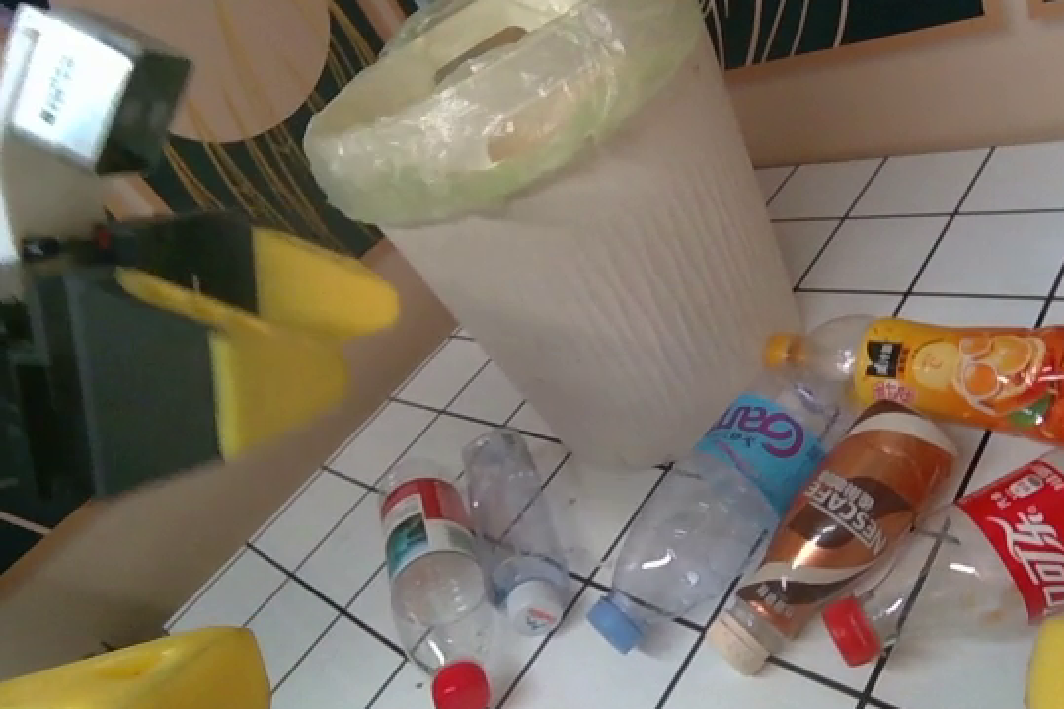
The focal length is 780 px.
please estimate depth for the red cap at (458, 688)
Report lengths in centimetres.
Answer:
I'd estimate 44.0 centimetres.
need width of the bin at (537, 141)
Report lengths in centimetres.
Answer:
I'd estimate 22.5 centimetres.
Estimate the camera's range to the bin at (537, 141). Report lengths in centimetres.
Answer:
That's 39.7 centimetres.
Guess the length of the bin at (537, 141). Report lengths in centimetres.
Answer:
35.0 centimetres, roughly.
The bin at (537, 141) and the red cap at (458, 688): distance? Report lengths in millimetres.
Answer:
They're about 304 millimetres apart.
